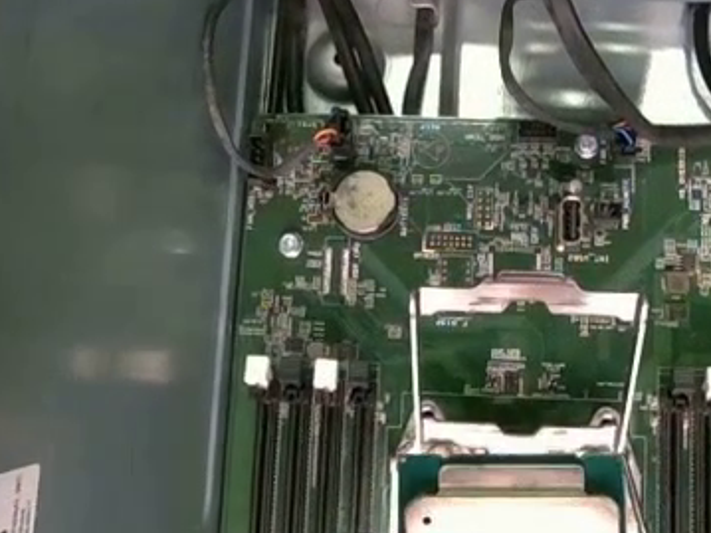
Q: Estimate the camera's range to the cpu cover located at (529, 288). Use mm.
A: 205 mm or so.
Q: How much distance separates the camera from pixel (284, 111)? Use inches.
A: It's about 10.9 in away.
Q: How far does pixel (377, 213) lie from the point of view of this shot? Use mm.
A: Pixel (377, 213) sits about 250 mm away.
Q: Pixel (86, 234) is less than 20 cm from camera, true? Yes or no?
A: yes
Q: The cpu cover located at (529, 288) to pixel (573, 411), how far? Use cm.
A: 5.5 cm
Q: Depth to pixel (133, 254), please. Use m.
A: It's 0.192 m away.
